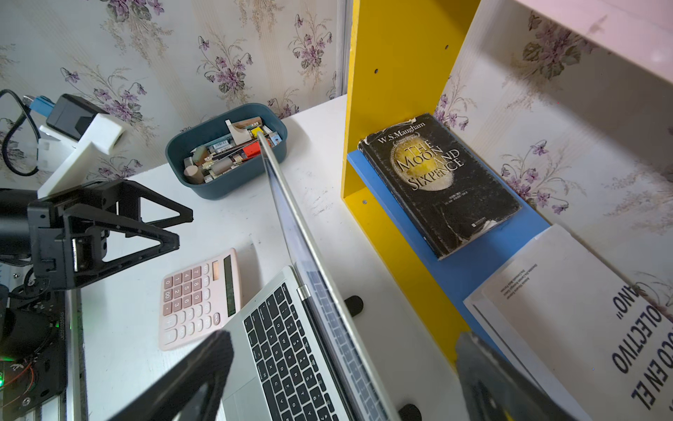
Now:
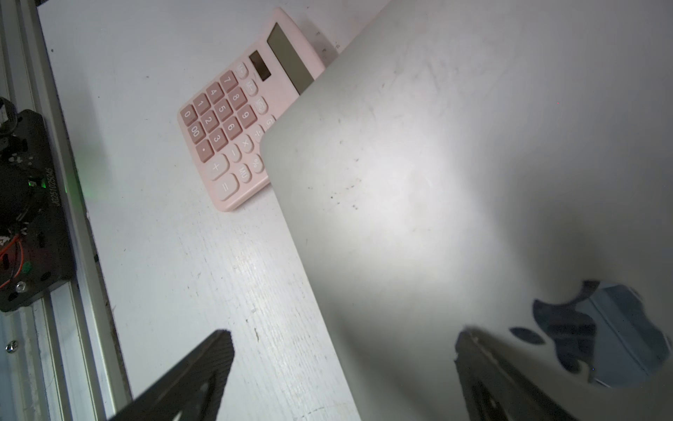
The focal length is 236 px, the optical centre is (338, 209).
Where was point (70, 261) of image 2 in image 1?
[64, 380]
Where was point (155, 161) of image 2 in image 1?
[140, 307]
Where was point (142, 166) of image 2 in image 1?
[130, 310]
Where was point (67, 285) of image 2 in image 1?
[57, 399]
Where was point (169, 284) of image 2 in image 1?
[133, 393]
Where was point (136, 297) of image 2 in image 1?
[108, 404]
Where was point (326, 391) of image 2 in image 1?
out of view
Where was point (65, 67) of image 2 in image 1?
hidden
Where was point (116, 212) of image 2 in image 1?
[105, 342]
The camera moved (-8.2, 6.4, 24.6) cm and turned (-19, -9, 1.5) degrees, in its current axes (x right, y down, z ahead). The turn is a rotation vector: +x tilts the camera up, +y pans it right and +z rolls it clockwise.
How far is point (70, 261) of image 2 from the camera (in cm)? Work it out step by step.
Same point in image 1: (64, 380)
Lens distortion: small, but non-square pixels can throw off triangulation
Depth by eye ~ 23.0 cm
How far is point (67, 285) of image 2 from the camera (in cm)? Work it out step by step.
Same point in image 1: (57, 399)
Lens distortion: small, but non-square pixels can throw off triangulation
Depth by eye ~ 22.8 cm
